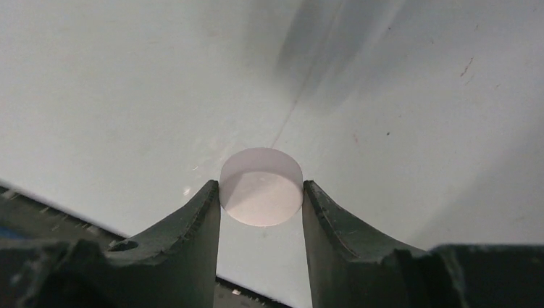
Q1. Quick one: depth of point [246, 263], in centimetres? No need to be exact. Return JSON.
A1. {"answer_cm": 26}

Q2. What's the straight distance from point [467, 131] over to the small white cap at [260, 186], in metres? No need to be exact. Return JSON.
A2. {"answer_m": 0.11}

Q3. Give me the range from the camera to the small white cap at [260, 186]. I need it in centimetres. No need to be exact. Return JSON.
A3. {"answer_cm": 14}

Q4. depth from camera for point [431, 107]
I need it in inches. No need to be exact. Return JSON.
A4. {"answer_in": 6}

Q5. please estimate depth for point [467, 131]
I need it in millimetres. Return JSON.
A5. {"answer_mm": 166}

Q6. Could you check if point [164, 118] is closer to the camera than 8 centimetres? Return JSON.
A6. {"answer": false}

